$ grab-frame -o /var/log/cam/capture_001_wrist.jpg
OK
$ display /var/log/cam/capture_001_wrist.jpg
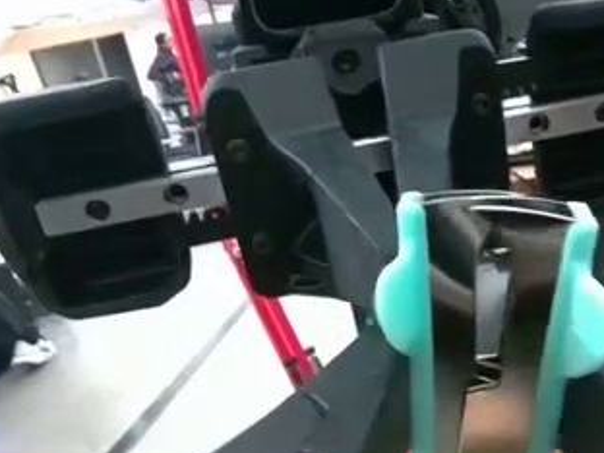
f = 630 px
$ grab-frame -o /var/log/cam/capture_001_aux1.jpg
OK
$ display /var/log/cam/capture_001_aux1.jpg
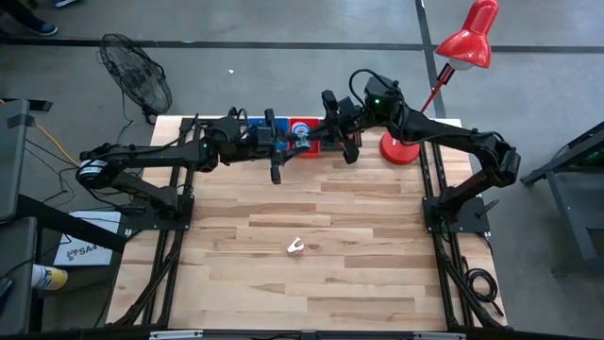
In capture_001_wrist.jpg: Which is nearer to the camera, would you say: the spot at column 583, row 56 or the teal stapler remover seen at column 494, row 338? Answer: the teal stapler remover seen at column 494, row 338
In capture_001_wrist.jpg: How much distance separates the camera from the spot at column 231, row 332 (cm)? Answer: 326 cm
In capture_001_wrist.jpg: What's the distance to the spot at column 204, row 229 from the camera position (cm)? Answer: 19 cm
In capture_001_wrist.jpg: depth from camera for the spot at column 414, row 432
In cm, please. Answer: 9 cm
